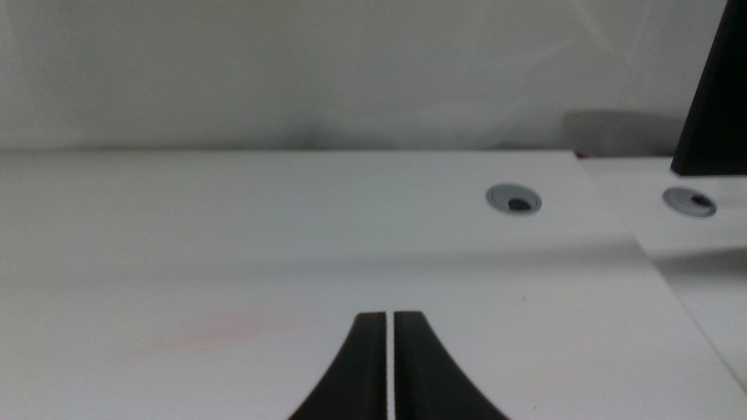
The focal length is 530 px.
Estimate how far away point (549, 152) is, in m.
0.639
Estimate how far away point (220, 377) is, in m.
0.360
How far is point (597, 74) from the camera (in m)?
0.639
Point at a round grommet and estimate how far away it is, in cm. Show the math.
Location: (515, 200)
Edge pixels: (487, 198), (539, 198)
Size in the image = 539 − 487 = 52 px
Physical size ≈ 5.6 cm
Depth = focal length × physical size ÷ size in the image = 530 × 5.6 ÷ 52 = 57.1 cm
